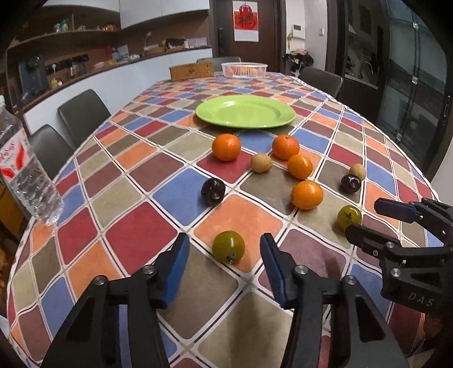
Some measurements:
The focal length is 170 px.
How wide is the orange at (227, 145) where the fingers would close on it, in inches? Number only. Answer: 1.5
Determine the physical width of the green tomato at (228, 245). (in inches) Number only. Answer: 1.0
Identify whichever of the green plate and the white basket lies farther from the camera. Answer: white basket
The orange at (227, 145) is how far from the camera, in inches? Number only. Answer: 8.6
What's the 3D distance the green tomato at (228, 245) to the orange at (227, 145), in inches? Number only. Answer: 5.3
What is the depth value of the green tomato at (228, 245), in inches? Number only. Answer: 5.1
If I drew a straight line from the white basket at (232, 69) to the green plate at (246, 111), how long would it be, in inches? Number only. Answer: 23.7
